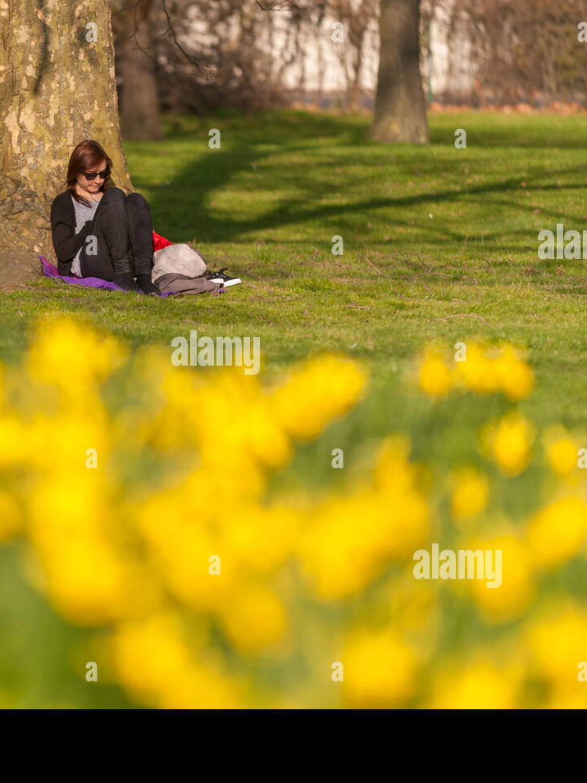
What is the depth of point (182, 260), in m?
17.906
